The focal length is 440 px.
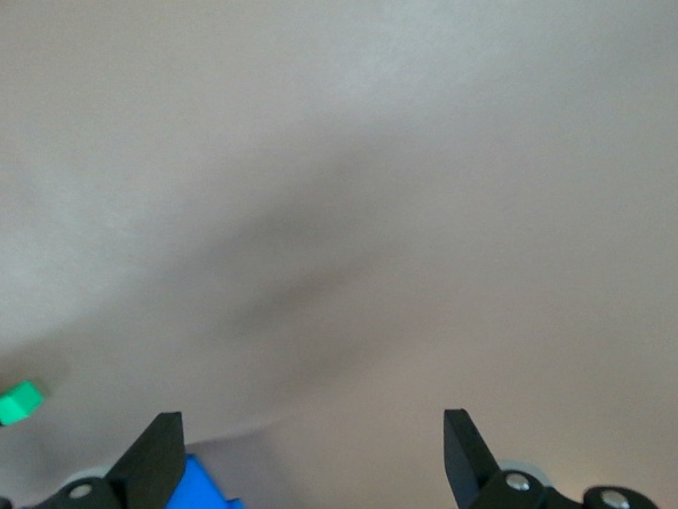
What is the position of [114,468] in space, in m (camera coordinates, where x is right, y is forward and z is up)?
(-0.059, 0.117, -0.057)

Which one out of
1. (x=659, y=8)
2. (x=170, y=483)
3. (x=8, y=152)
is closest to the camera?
(x=170, y=483)

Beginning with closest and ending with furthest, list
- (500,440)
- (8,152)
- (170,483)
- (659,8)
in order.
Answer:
(170,483), (659,8), (8,152), (500,440)

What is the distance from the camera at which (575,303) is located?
53.2 centimetres

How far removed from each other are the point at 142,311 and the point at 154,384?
10.9 cm

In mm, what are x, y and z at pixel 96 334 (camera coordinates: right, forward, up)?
(-316, 576, -104)

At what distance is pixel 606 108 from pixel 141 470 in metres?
0.524

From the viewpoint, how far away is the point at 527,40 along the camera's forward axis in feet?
1.453

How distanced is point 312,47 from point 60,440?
2.087ft

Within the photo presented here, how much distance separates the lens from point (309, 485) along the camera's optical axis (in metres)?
0.641

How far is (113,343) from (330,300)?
29.4cm

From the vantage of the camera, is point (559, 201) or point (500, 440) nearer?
point (559, 201)

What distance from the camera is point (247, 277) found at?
0.540m

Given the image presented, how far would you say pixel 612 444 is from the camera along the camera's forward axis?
59.5cm

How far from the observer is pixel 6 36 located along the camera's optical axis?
0.464 m

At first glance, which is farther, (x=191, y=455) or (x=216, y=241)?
(x=191, y=455)

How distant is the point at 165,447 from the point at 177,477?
0.021 metres

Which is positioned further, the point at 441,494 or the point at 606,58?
the point at 441,494

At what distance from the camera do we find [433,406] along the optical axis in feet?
1.928

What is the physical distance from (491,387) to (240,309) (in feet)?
1.112

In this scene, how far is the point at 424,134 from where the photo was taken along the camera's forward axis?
47.7 centimetres

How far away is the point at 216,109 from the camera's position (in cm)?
47.9

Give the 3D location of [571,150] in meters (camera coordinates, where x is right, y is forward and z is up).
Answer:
(0.252, 0.475, 0.113)
